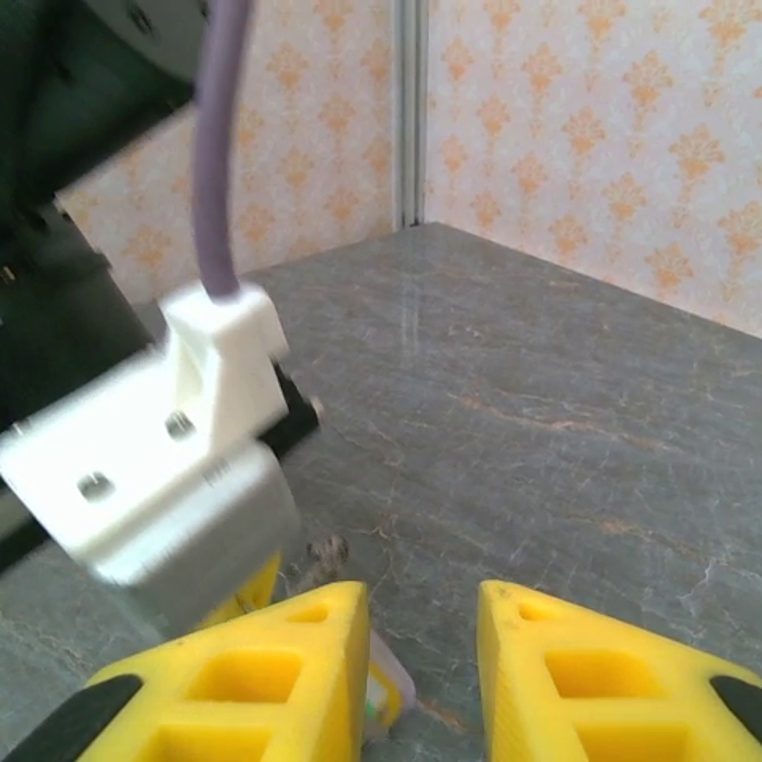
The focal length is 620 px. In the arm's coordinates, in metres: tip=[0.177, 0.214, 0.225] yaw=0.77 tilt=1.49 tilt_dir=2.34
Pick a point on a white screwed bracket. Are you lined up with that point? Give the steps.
White screwed bracket: at (146, 462)
Spot straight below the gripper: below the picture
Gap right in the picture: about -0.057 m
Gap up in the picture: about 0.037 m
Picture right, in the arm's axes = (cos(yaw), sin(yaw)) = (cos(0.77), sin(0.77)) = (0.718, 0.696)
Picture up, in the arm's axes = (-sin(yaw), cos(yaw)) = (-0.696, 0.718)
Move = gap right * picture right + gap up * picture up = -0.057 * (0.718, 0.696) + 0.037 * (-0.696, 0.718) = (-0.067, -0.013) m
Target = tip + move = (0.177, 0.214) + (-0.067, -0.013) = (0.110, 0.201) m
Length of the move = sqrt((-0.067)^2 + (-0.013)^2) = 0.068 m
Lined up (within 0.02 m)? 0.068 >= 0.02, so no
